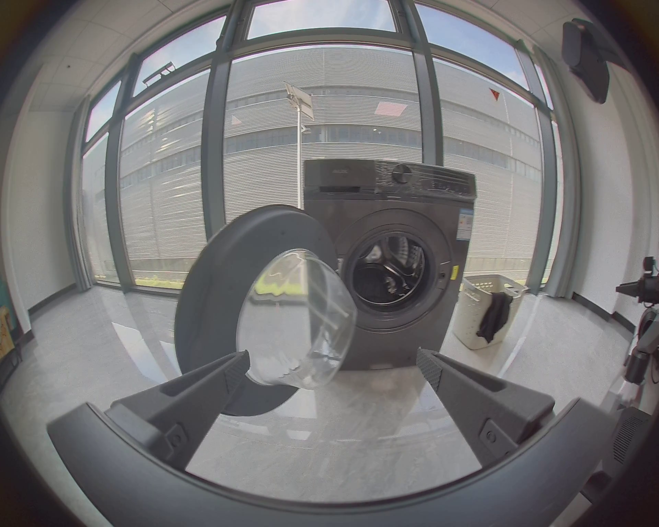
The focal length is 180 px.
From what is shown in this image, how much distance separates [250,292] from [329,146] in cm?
112.0

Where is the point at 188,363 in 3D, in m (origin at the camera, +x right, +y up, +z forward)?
(-0.192, -0.137, 0.185)

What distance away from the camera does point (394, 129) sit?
0.97m

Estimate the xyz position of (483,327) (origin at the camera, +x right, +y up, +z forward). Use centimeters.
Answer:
(75.2, -31.4, 66.7)

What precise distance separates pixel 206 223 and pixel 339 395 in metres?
1.27

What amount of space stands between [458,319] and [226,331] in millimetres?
1136

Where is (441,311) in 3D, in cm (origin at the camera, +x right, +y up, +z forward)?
(44.8, -18.9, 62.4)

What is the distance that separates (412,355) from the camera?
695 mm

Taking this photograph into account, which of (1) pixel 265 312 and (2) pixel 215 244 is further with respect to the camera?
(1) pixel 265 312

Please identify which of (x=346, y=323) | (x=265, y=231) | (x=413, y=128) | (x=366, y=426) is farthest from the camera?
(x=413, y=128)

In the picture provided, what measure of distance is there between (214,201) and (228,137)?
499mm

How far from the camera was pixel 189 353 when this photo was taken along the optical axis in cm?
18.6

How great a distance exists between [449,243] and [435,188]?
0.634 ft

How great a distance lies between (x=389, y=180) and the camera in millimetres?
486

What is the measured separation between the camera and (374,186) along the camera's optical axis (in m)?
0.49

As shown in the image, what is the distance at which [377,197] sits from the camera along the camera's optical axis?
506 mm

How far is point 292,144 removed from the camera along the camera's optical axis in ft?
3.41

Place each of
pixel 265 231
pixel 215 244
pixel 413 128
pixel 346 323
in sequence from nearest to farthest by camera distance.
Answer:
pixel 215 244 → pixel 265 231 → pixel 346 323 → pixel 413 128

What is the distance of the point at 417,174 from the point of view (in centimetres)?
48.1

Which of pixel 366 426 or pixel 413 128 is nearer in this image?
pixel 366 426

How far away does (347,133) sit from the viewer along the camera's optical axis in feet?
3.28

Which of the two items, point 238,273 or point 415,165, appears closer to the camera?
point 238,273

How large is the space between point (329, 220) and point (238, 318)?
1.275ft
